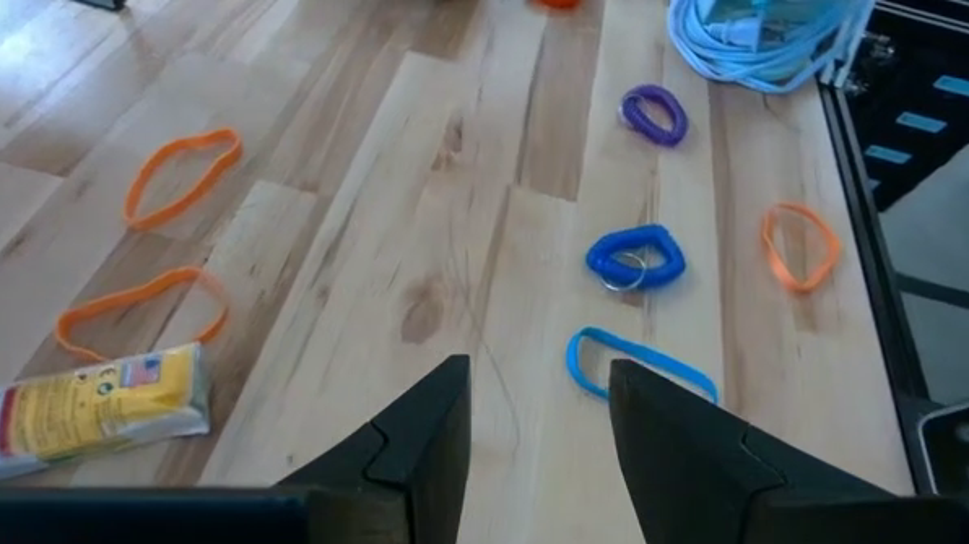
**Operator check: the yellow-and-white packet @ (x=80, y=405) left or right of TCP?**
left

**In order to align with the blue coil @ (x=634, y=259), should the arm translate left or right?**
right

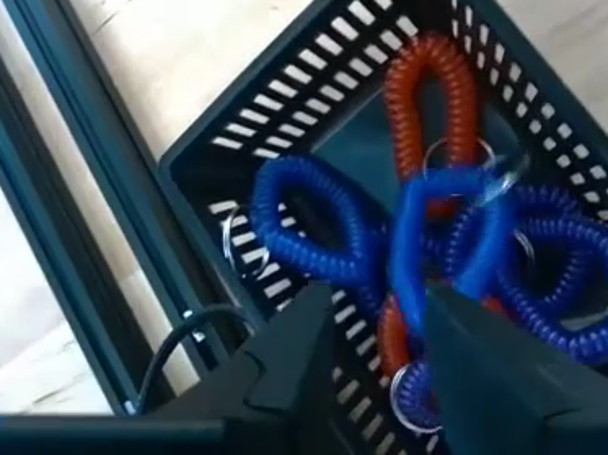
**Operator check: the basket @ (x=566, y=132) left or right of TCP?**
right

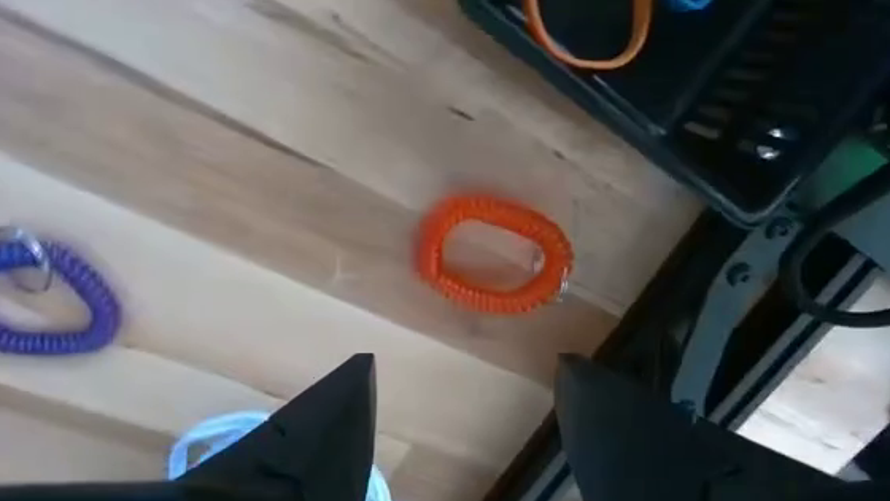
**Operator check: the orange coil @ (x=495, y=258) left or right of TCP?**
right

